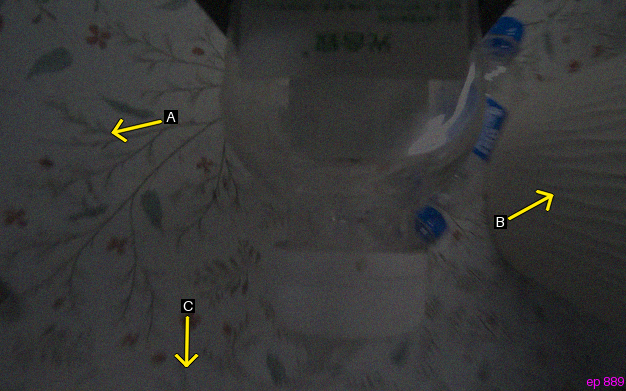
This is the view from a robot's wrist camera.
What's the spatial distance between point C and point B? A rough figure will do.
331 mm

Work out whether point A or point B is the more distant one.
point A

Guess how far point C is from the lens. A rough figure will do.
250 mm

